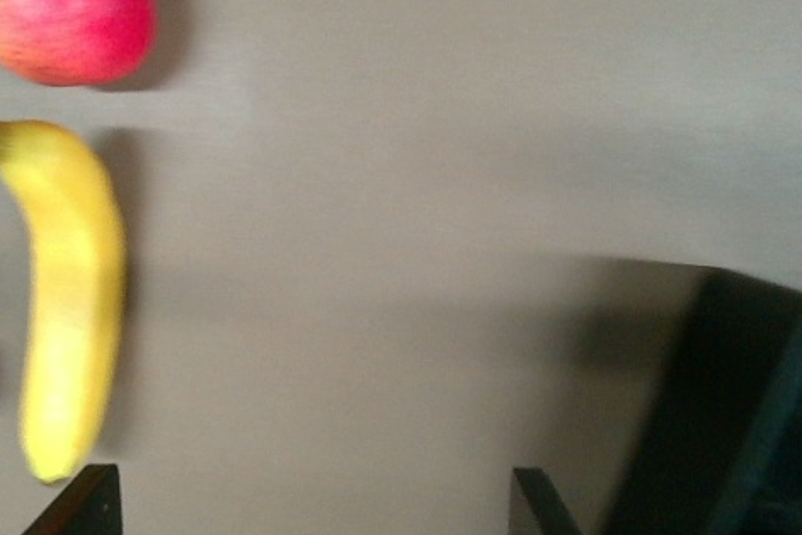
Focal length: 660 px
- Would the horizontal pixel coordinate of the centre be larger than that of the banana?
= yes
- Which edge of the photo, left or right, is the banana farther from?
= right
